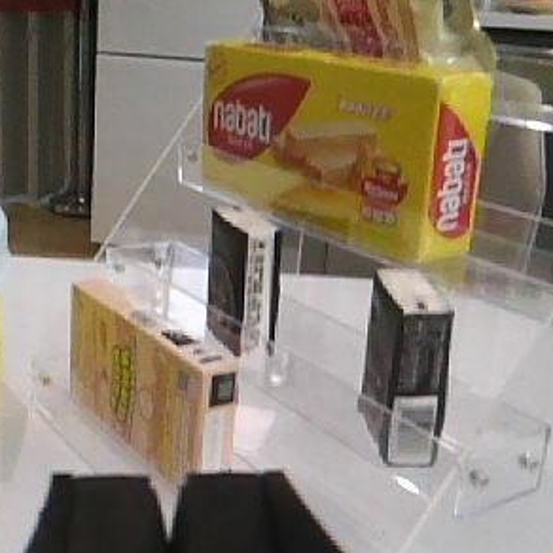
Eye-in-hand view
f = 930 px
**I need the tan box seen at 154,383 at the yellow nabati box seen at 356,146. Do I move it left or right in the picture?**
right

**The tan box seen at 154,383 won't move. To reach it, does the yellow nabati box seen at 356,146 go up or down in the image?**
down

**At a 20 cm opening, is the yellow nabati box seen at 356,146 narrow enough for the gripper fingers? Yes or no?**
yes

